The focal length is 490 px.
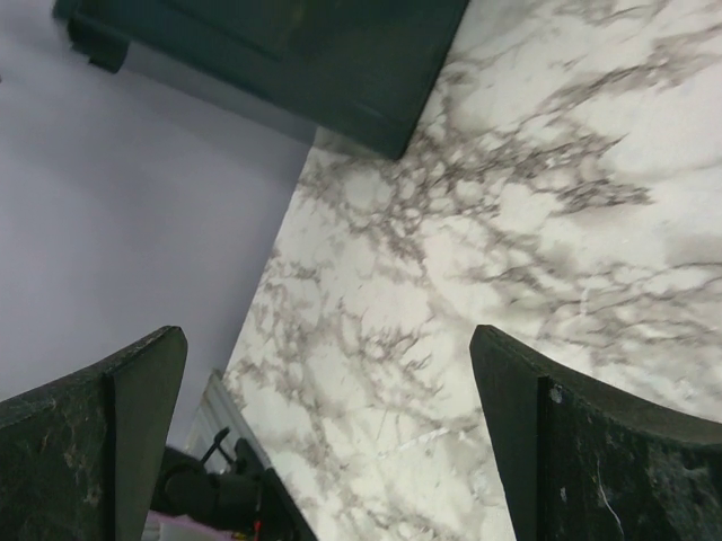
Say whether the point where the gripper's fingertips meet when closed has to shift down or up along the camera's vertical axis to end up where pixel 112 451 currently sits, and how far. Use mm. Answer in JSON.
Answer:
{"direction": "down", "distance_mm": 19}

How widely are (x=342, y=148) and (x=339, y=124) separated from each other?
0.108 metres

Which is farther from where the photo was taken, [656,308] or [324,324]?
[324,324]

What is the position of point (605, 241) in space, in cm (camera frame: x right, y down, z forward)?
(16.3, -1.9, 33.0)

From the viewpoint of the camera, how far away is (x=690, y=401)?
26.3cm

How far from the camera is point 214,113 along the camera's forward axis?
2.377 feet

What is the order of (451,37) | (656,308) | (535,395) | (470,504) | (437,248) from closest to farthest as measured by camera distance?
(535,395)
(656,308)
(470,504)
(437,248)
(451,37)

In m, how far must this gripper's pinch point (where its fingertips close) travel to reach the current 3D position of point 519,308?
0.256

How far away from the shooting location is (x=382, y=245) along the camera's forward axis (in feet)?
1.754

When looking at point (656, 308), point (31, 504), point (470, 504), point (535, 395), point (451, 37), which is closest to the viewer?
point (31, 504)

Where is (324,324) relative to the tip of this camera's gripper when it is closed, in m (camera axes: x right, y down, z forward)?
(-0.033, 0.045, 0.437)

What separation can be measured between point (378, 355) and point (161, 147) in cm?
45.7

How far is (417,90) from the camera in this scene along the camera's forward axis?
0.529 m

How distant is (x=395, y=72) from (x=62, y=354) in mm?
610

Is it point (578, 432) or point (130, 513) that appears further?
point (130, 513)

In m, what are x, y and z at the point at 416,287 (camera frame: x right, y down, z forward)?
(0.053, 0.017, 0.470)

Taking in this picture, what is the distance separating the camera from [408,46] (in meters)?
0.507

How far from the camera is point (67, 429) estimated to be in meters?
0.084

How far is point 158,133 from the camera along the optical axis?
0.693 m

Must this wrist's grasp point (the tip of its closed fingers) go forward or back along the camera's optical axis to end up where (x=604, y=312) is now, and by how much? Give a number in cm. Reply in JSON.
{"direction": "forward", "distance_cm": 16.6}

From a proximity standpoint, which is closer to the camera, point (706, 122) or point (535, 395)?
point (535, 395)

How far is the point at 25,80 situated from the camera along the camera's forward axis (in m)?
0.605

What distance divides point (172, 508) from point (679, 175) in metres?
0.531

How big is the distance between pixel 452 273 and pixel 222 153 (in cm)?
46.2

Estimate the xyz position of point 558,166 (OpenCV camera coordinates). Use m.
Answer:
(0.152, -0.080, 0.379)

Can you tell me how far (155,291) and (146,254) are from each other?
61 mm

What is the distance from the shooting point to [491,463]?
34.9 cm
